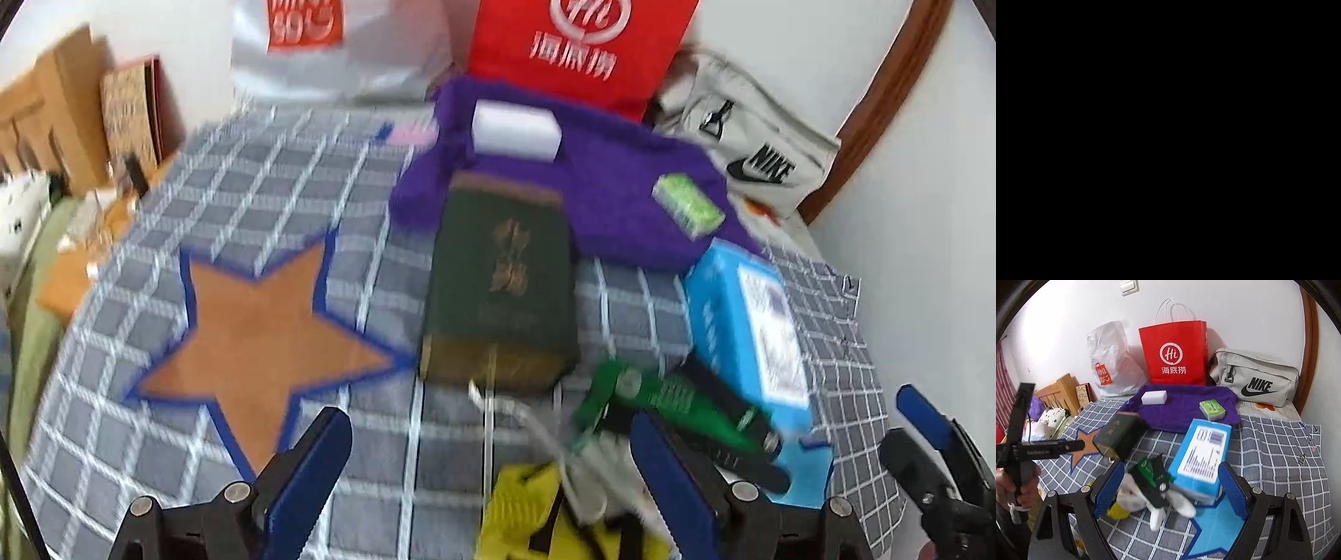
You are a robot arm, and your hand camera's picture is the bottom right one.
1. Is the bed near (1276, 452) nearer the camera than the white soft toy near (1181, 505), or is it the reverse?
the white soft toy
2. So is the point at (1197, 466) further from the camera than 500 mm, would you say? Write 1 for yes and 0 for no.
0
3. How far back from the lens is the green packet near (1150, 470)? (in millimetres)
around 232 mm
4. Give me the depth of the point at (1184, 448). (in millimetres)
around 241 mm
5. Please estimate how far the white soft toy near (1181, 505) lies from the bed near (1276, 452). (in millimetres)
around 260 mm
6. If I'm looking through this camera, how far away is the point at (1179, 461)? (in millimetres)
around 220 mm
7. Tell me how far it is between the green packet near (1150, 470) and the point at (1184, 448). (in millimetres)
around 74 mm
